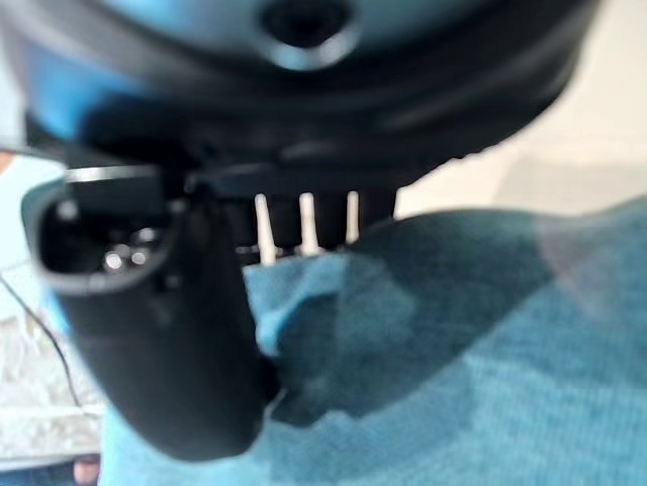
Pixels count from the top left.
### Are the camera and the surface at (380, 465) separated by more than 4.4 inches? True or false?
false

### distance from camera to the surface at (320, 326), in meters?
0.098 meters

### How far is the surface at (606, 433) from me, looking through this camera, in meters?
0.067 meters

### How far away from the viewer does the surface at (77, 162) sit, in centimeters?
5.2 centimeters

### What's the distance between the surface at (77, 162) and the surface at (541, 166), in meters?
0.433 meters

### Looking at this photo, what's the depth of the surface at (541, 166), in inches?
14.0 inches

